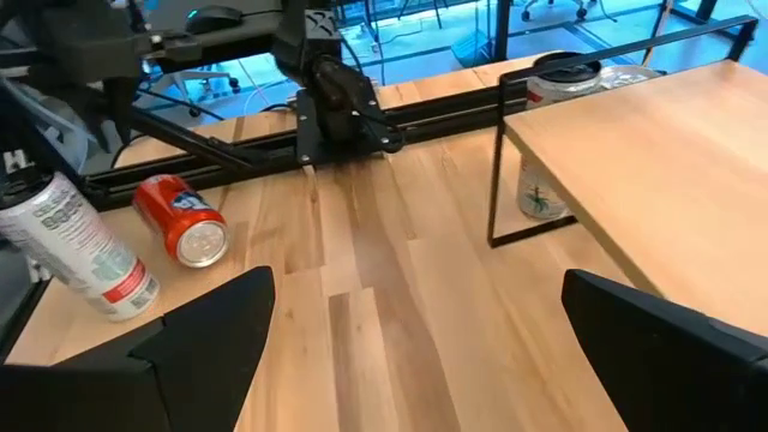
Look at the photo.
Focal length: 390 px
Question: Work out how the tool tip must move in its own frame to touch the silver canned beverage at (564, 84). (in centimetres) A rough figure will do. Reply in plain English.
Answer: Go 13 cm to the right, 5 cm up and 23 cm forward.

Question: I need to line up with the can at (174, 210). How far sideways, in centimetres? A rough figure will do. Reply in plain English.
Answer: I'd say 24 cm to the left.

Question: Tell me the along-axis distance from the gripper's tips to the can at (174, 210). (in centimetres) A rough figure will do. Reply in plain English.
Answer: Something like 28 cm.

